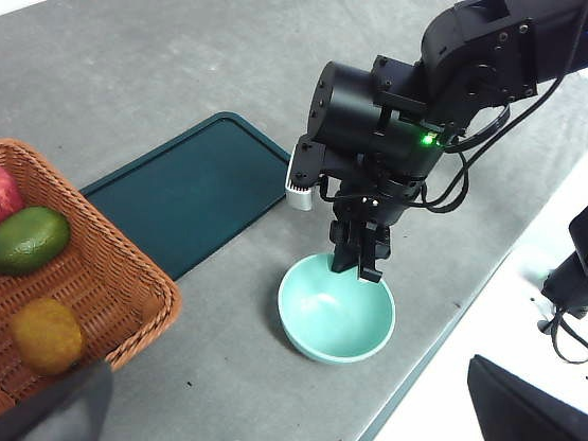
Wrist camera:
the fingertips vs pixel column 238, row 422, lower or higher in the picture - higher
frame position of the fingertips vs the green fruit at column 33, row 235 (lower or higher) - lower
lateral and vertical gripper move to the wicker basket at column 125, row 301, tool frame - left 17.0 cm / down 14.4 cm
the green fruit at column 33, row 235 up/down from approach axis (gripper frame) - down 7.4 cm
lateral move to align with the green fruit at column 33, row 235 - left 24.9 cm
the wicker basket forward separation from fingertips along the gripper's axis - 33.8 cm
